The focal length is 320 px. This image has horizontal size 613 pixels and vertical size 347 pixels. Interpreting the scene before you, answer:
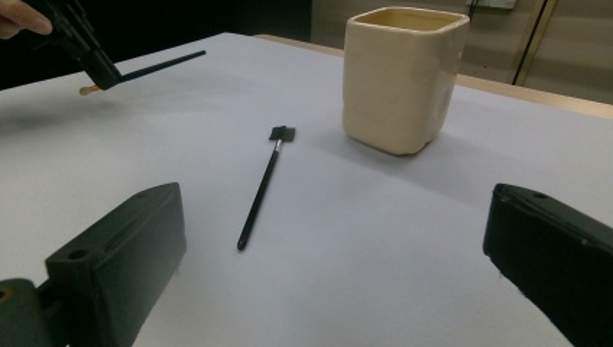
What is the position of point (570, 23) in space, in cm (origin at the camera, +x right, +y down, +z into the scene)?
(93.9, -52.8, 110.9)

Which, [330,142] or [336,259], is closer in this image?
[336,259]

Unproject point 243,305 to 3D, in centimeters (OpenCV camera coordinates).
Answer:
(-3.6, 7.6, 17.8)

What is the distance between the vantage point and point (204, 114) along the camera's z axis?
0.370m

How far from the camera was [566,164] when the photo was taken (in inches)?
10.76

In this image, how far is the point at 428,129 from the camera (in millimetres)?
276

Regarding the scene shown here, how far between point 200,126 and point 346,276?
0.785 ft

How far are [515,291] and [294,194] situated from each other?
157 millimetres

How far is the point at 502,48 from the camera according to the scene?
1265mm

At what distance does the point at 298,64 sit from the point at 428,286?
16.05 inches

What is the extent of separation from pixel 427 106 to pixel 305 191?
0.396 feet

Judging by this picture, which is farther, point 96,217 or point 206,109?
point 206,109

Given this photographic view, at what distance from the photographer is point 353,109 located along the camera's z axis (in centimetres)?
28.8

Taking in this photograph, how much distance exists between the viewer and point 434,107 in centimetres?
26.6

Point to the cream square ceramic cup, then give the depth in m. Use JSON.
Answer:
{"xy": [401, 75], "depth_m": 0.240}

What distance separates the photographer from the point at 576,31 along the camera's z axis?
1109 mm

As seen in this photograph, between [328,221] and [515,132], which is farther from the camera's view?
[515,132]

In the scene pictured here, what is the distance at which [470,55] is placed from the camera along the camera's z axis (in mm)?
1347
